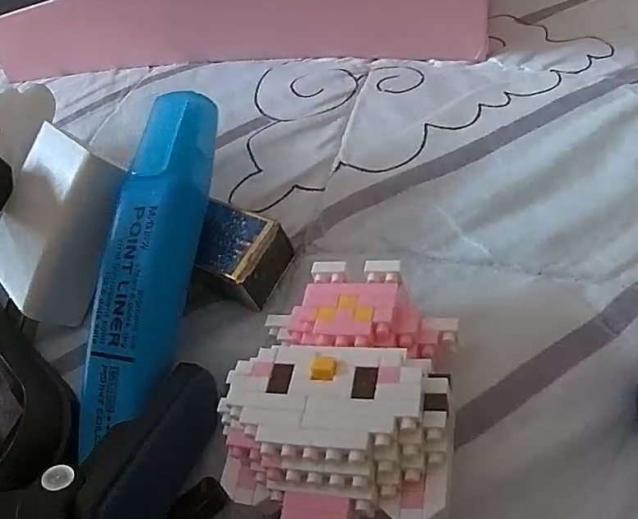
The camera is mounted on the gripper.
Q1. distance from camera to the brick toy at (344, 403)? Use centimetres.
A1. 8.1 cm or so.

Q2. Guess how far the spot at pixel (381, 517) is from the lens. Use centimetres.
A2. About 8.8 cm.

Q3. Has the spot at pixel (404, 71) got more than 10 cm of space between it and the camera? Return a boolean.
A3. true

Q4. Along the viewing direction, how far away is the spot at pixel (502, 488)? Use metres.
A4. About 0.086 m from the camera.

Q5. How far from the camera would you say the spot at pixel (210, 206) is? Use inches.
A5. Roughly 5.3 in.

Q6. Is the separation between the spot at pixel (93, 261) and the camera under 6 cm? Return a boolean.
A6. false

